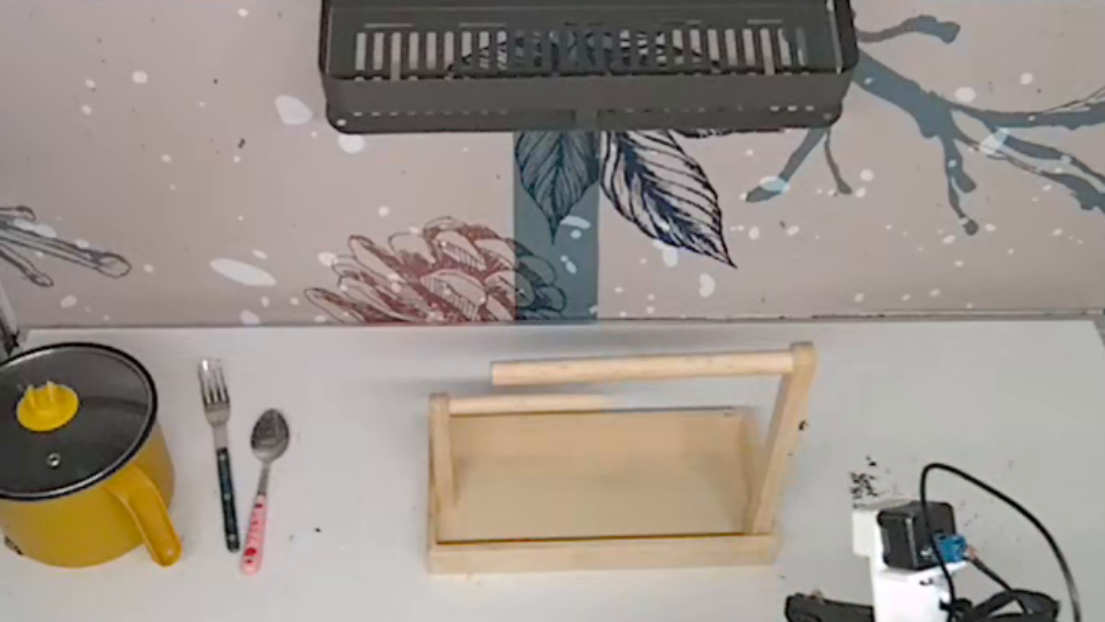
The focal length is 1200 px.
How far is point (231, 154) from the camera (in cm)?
112.3
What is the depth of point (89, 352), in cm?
104.8
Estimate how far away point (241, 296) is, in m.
1.24
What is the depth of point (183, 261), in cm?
121.9
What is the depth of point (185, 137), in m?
1.11
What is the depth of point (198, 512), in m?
1.11
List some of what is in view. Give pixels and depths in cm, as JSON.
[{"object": "fork with green handle", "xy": [211, 375], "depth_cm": 117.8}, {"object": "yellow pot with glass lid", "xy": [71, 452], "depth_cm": 97.6}, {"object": "spoon with pink handle", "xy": [271, 433], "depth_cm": 113.0}]
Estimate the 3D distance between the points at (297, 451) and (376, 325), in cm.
19.0
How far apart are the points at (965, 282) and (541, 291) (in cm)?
43.5
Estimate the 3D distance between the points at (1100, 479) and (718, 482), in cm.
35.6
